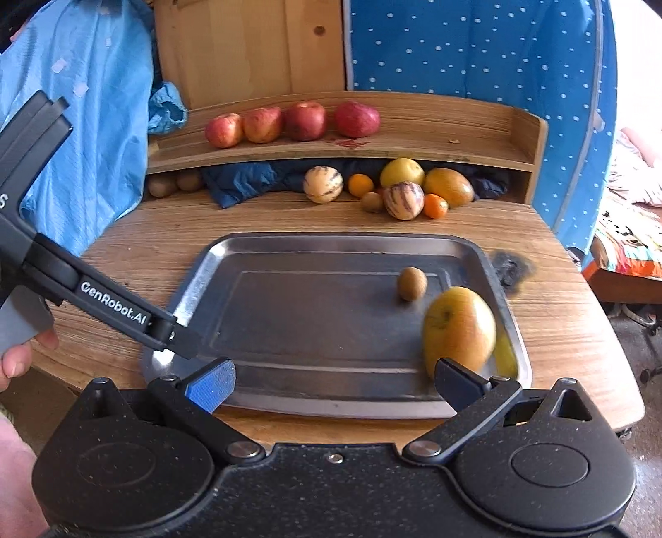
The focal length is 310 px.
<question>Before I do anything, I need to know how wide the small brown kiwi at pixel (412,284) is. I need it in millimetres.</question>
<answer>Maybe 27 mm.</answer>
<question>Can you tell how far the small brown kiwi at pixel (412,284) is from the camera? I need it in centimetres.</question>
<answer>The small brown kiwi at pixel (412,284) sits about 26.1 cm away.</answer>
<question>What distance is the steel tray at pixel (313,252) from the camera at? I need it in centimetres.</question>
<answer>That's 33.1 cm.</answer>
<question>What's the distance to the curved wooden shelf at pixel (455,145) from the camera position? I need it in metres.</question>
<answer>0.411 m from the camera.</answer>
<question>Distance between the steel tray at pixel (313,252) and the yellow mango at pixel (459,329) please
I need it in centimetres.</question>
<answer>Just about 19.0 cm.</answer>
